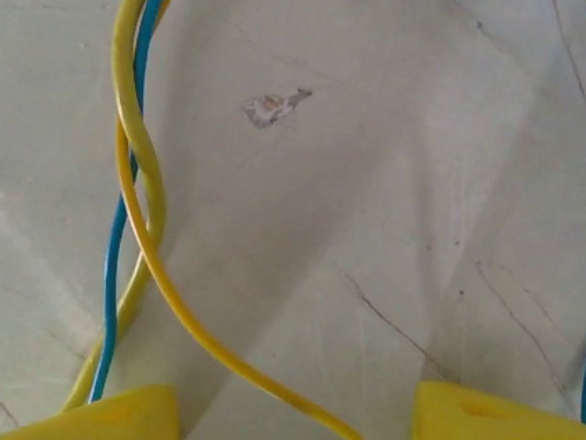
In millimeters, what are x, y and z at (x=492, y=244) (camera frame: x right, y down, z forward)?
(34, 4, 93)

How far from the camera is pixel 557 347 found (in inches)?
3.66

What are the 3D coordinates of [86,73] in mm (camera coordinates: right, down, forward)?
(-36, -26, 94)

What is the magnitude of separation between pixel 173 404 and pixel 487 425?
5.0 cm

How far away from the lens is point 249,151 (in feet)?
0.307

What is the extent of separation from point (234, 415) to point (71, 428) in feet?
0.093

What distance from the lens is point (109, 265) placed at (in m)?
0.095

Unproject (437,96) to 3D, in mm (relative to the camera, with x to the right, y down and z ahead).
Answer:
(25, -21, 92)

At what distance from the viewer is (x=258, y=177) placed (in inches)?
3.68

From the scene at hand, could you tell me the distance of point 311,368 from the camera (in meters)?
0.094

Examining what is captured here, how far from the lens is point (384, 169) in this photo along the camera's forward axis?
0.093 m

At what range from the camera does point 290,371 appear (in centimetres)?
9.4

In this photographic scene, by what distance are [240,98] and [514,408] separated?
65 mm

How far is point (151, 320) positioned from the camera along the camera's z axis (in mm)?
95

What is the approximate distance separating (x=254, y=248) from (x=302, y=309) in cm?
1.3

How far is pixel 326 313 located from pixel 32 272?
0.170 feet

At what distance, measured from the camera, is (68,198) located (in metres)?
0.094
